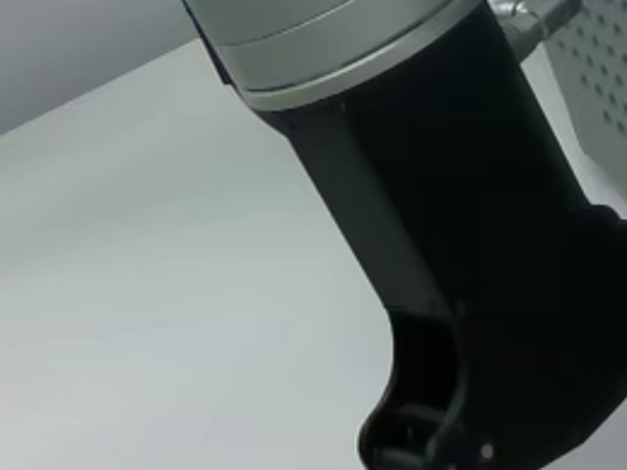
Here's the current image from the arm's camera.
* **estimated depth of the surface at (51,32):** 31.4 inches
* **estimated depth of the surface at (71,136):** 28.2 inches
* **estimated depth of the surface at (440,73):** 10.4 inches
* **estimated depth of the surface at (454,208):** 10.8 inches
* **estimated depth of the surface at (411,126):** 10.5 inches
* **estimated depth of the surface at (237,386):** 18.9 inches
